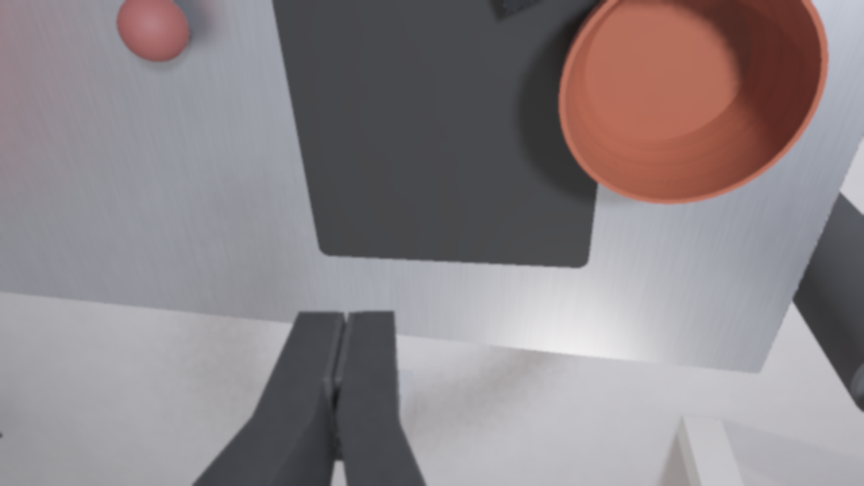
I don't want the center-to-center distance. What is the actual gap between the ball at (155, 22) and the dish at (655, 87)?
22.7 cm

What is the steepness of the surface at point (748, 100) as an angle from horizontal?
63°

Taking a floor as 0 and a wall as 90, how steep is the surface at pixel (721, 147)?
71°

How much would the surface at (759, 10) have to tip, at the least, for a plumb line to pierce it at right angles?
65°

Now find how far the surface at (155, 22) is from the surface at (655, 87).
29.5 cm

